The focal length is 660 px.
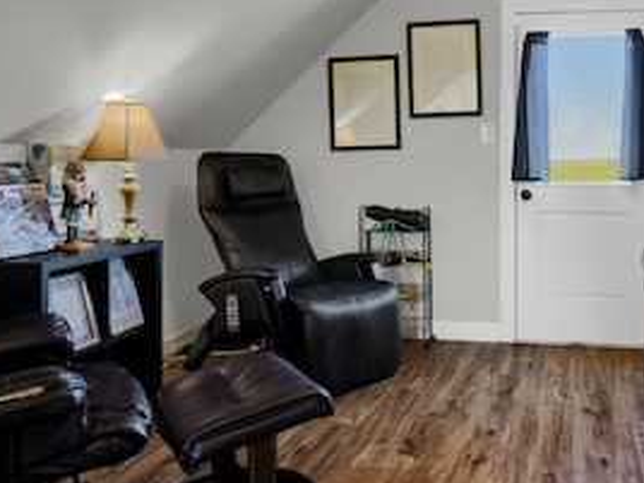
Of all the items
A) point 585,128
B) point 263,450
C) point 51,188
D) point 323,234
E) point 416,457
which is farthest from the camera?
point 323,234

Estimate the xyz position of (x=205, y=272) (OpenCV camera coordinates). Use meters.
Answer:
(-0.67, 0.17, 4.39)

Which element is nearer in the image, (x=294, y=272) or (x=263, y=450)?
(x=263, y=450)

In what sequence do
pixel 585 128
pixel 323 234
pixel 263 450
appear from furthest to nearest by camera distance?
pixel 323 234 > pixel 585 128 > pixel 263 450

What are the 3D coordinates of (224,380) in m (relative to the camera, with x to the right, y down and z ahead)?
(-0.28, 0.44, 2.33)

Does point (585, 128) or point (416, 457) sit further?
point (585, 128)

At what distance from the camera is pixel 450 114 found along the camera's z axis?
3.88 metres

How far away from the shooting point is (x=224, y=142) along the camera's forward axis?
442 cm

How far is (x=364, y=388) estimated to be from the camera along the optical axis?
131 inches

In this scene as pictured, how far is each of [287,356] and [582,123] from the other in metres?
2.08

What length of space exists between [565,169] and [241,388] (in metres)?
2.35

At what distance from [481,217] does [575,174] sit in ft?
2.06

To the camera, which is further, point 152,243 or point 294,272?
point 294,272

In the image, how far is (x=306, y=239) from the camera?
4.00 meters

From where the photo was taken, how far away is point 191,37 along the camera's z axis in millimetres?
3033

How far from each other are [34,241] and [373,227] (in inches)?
76.0

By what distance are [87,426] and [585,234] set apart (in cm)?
275

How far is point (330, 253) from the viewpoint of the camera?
4.30m

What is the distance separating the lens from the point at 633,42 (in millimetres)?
3385

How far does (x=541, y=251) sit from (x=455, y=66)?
1.24m

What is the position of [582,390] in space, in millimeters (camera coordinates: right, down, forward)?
(1257, 717, 3062)

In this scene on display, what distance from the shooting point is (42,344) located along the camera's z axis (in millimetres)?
2424

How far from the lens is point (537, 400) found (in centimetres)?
300
